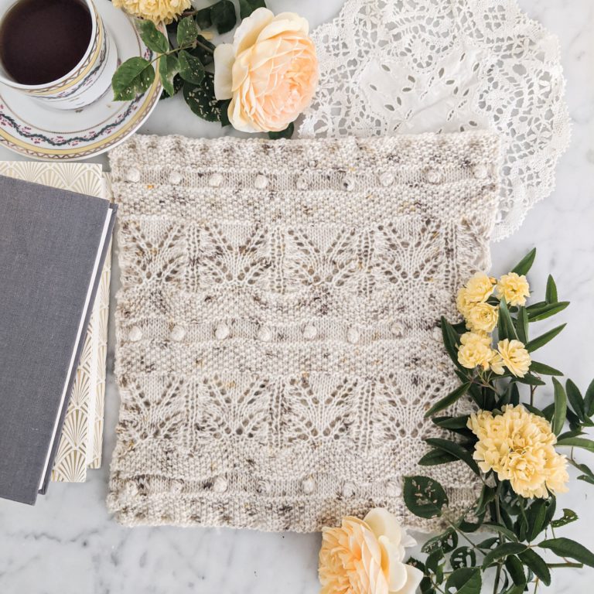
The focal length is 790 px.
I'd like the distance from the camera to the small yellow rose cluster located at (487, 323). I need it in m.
0.558m

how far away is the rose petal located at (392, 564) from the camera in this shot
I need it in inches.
21.8in

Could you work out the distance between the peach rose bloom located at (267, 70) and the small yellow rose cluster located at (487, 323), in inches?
9.2in

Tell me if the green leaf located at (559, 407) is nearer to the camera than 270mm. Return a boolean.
False

